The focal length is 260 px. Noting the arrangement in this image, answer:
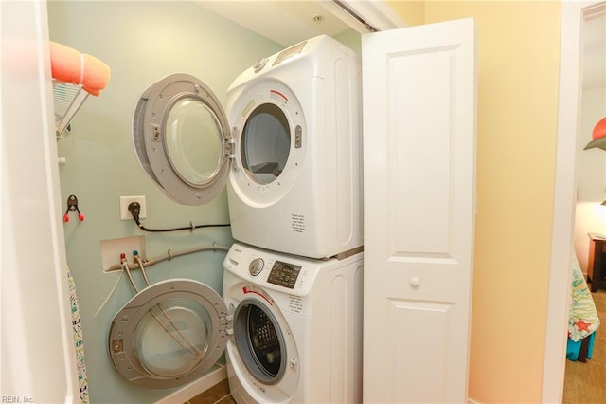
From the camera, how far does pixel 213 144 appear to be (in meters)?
1.18

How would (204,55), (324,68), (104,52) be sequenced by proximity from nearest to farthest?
(324,68) → (104,52) → (204,55)

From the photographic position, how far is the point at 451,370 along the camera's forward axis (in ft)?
3.73

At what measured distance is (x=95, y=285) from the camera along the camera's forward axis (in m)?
1.30

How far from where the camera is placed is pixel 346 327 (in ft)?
4.14

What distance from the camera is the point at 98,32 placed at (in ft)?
4.19

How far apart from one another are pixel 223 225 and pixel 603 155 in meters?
4.56

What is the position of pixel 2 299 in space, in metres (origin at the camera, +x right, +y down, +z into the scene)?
(-0.28, 0.09, 0.25)

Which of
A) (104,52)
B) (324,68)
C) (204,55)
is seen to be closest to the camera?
(324,68)

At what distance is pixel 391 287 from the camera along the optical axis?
3.91 ft

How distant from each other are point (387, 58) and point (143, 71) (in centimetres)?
128

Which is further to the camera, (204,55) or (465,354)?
(204,55)

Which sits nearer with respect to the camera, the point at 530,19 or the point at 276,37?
the point at 530,19

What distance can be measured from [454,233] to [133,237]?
159 cm

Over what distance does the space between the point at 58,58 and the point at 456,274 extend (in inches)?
54.9

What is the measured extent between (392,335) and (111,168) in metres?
1.60

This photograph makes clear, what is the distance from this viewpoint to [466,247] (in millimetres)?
1083

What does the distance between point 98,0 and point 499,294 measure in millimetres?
2453

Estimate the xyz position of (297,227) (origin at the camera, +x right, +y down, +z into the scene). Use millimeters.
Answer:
(-23, 110, 1158)

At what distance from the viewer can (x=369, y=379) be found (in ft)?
4.12

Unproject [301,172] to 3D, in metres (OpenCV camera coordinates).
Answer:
(-0.01, -0.13, 1.13)

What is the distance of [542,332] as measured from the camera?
1.24 meters
